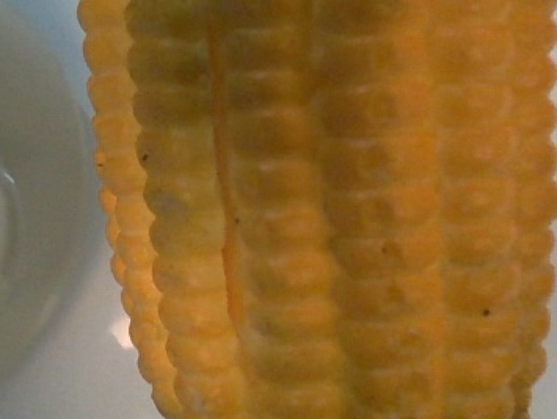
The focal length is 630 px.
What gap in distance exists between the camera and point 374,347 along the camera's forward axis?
0.192 feet

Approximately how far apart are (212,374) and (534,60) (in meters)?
0.044

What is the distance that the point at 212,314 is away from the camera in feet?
0.201

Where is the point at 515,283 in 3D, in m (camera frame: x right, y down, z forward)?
(0.023, 0.007, 0.062)

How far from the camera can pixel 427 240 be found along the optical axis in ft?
0.190

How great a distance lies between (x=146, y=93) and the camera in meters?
0.061

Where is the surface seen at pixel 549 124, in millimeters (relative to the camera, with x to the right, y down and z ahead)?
(28, -9, 65)

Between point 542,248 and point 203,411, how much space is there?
0.039 meters

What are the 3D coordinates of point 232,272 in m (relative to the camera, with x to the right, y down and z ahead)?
(-0.004, 0.006, 0.061)

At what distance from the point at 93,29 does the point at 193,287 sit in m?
0.030

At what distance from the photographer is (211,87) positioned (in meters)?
0.059

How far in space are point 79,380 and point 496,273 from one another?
0.301 meters

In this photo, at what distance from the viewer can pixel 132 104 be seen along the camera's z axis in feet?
0.206

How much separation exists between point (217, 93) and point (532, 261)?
3.7cm

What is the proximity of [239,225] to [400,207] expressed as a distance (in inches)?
0.59

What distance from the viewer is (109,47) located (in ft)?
0.215

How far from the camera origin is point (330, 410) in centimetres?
6.0

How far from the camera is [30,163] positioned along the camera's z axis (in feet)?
0.773
